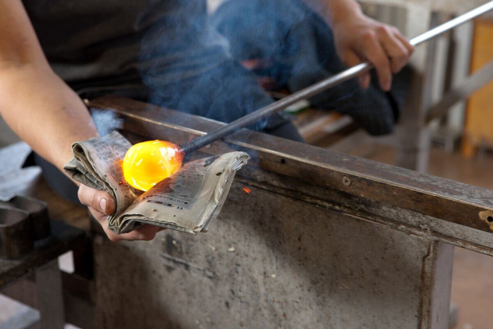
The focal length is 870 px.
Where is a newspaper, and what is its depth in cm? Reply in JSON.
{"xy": [165, 196], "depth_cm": 105.0}
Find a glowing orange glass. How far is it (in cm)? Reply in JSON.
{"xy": [150, 163], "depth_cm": 107.0}
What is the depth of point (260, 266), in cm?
121.4
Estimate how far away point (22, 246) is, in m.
1.299
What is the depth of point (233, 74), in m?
1.540
